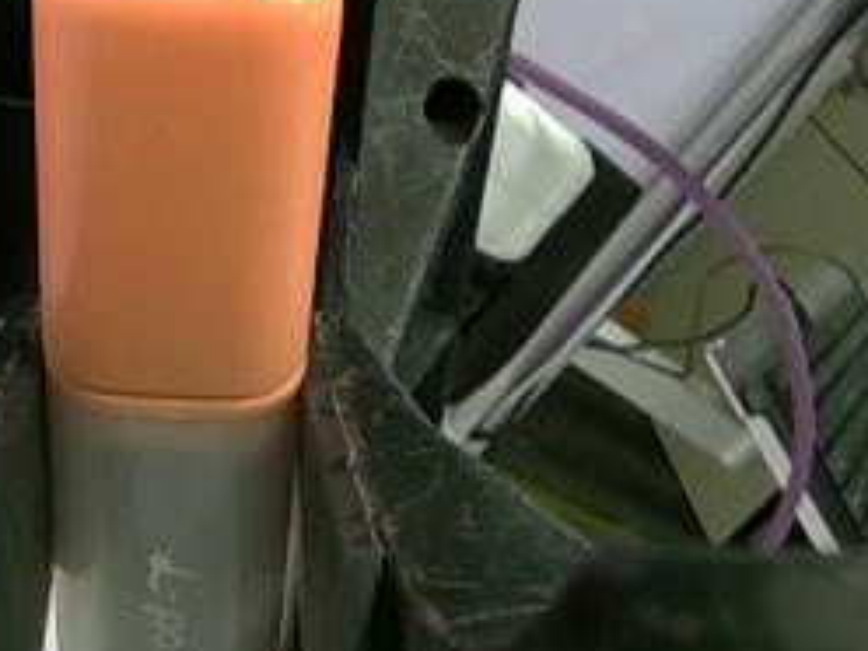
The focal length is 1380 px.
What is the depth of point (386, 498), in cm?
9.1
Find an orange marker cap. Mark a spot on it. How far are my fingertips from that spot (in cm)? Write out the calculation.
Where the fingertips would meet: at (174, 338), depth ≈ 14.9 cm
Orange marker cap: at (187, 29), depth ≈ 10.1 cm
Ahead = object depth − fingertip depth = 10.1 − 14.9 = -4.8 cm
Right of the fingertips ≈ 0.3 cm
Down from the fingertips ≈ -2.8 cm
Total distance = √(ahead² + right² + down²) = √((-4.8)² + 0.3² + (-2.8)²) = 5.6 cm
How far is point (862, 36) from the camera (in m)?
0.72
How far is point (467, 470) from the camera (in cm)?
9.7
